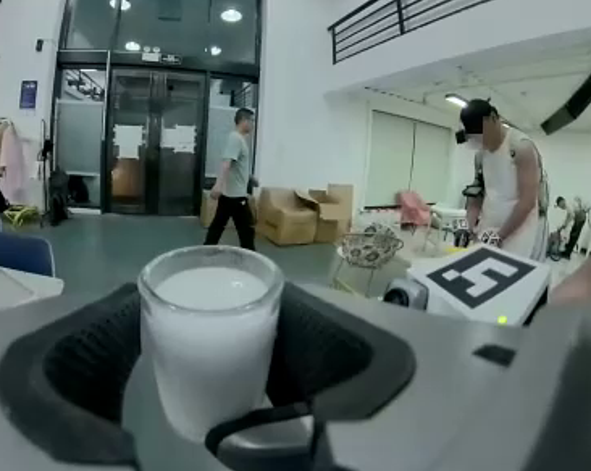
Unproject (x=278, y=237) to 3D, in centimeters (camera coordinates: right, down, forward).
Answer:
(-22.8, 3.7, 347.6)

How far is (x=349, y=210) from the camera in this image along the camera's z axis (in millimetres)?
4891

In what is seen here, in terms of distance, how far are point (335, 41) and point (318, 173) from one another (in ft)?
8.399

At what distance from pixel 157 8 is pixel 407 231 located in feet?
22.010

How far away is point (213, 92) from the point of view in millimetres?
3531

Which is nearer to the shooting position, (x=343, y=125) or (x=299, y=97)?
(x=299, y=97)

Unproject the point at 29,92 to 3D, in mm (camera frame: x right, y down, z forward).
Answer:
(-3835, -1948, 1738)

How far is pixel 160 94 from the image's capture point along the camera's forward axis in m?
3.073

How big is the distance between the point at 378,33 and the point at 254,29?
224.5cm

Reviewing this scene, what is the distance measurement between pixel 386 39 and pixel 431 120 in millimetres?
3711

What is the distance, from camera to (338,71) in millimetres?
3859

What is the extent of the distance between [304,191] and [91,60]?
14.145 feet

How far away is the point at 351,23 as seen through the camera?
3.400m

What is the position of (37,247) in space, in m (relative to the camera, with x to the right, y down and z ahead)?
(-0.968, 0.122, 0.626)

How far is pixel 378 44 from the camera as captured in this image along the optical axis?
301.7cm

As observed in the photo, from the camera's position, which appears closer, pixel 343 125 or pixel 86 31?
pixel 86 31

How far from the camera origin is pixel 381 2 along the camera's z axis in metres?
2.754

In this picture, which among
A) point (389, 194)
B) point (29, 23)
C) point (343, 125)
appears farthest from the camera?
point (389, 194)

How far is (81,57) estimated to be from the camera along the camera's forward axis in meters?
2.115

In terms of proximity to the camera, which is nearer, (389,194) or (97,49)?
(97,49)

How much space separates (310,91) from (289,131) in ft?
2.899

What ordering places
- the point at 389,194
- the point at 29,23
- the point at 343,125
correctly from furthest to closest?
the point at 389,194
the point at 343,125
the point at 29,23

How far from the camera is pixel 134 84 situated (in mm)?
2791
